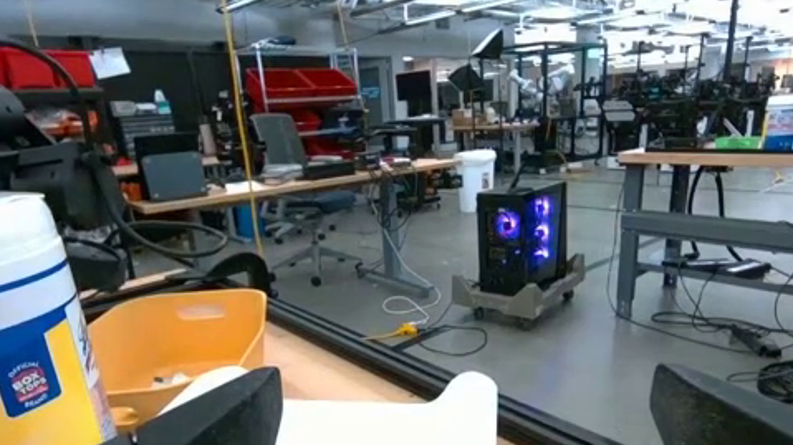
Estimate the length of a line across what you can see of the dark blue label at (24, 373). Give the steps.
Actual span ≈ 2.0 cm
Endpoints: (16, 349), (36, 407)
Span in pixels = √((36 - 16)² + (407 - 349)²) = 61 px
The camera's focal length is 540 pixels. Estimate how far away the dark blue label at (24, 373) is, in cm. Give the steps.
Depth = focal length × actual span / span in pixels = 540 × 2.0 / 61 = 17.7 cm
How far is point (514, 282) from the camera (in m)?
2.896
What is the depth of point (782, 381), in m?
1.989
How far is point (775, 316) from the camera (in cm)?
256.8
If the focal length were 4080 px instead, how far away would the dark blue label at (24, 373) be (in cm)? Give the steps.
Depth = focal length × actual span / span in pixels = 4080 × 2.0 / 61 = 133.8 cm
